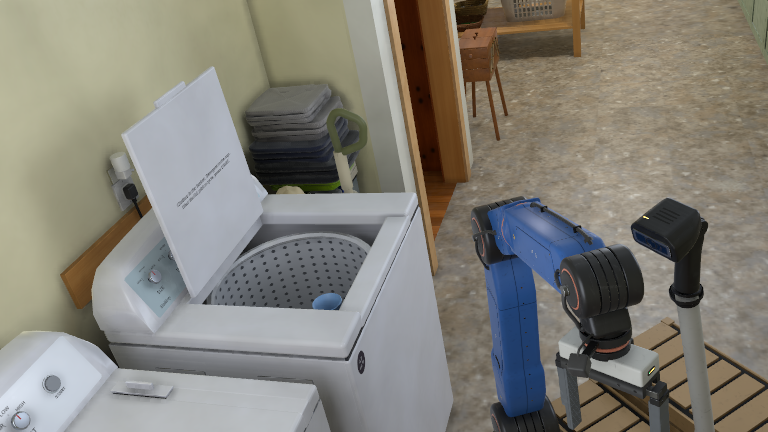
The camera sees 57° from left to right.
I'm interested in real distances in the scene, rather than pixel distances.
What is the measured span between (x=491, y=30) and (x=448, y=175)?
1.040 meters

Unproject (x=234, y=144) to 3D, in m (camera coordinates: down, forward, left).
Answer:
(-0.208, 2.043, 0.436)

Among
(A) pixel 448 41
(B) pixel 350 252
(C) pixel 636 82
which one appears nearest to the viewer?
(B) pixel 350 252

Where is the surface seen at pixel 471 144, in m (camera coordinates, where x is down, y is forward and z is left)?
(-0.457, 4.475, -0.559)

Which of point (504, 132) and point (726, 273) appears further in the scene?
point (504, 132)

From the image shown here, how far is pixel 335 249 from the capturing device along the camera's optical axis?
2.223 m

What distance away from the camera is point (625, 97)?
4.675 metres

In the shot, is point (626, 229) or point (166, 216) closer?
point (166, 216)

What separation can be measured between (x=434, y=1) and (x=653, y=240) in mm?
2624

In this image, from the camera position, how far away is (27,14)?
169.9 cm

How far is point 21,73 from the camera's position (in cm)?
168.1

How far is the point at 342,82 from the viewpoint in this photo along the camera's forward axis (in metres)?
2.756

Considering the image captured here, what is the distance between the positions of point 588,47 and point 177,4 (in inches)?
162.17

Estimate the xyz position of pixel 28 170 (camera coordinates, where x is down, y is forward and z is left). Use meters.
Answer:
(-0.110, 1.700, 0.862)

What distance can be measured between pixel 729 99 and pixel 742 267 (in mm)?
1795

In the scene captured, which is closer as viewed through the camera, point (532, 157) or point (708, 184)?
point (708, 184)

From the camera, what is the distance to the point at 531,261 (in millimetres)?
1126

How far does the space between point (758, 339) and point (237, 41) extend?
88.35 inches

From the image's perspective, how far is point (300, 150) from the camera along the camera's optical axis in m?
2.585

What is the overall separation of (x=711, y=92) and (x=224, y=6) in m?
3.331

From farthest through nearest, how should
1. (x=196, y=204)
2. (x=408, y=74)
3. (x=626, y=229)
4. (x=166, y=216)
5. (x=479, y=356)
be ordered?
(x=408, y=74) > (x=626, y=229) > (x=479, y=356) > (x=196, y=204) > (x=166, y=216)

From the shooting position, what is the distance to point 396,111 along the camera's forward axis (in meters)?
2.834

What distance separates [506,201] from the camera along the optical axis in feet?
4.573
